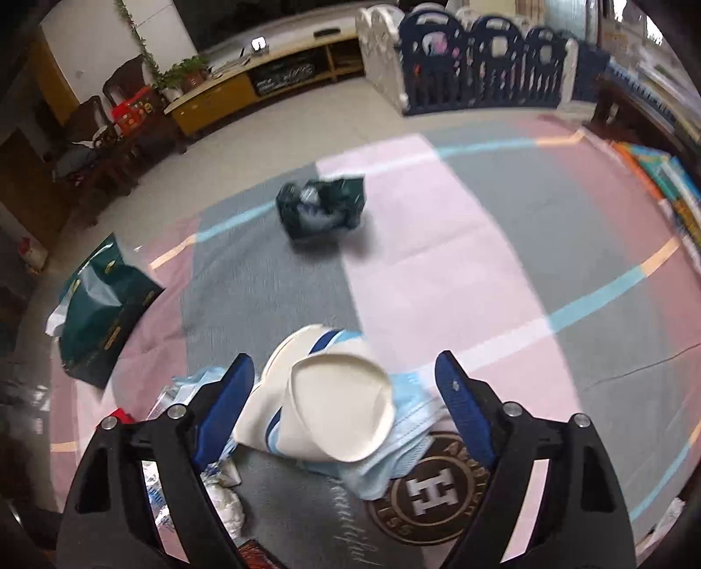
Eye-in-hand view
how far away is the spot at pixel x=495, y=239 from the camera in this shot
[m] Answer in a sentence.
The depth of the spot at pixel x=495, y=239 is 0.192 m.

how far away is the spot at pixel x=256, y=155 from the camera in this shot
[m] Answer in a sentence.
The depth of the spot at pixel x=256, y=155 is 1.275 m.

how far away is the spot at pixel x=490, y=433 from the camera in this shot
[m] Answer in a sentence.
The depth of the spot at pixel x=490, y=433 is 0.061 m.

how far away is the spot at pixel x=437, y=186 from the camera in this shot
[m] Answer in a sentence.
The depth of the spot at pixel x=437, y=186 is 0.232 m.

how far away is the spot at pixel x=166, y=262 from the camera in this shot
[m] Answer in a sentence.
The depth of the spot at pixel x=166, y=262 is 0.260 m.

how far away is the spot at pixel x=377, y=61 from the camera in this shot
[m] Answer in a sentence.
The depth of the spot at pixel x=377, y=61 is 1.145 m.

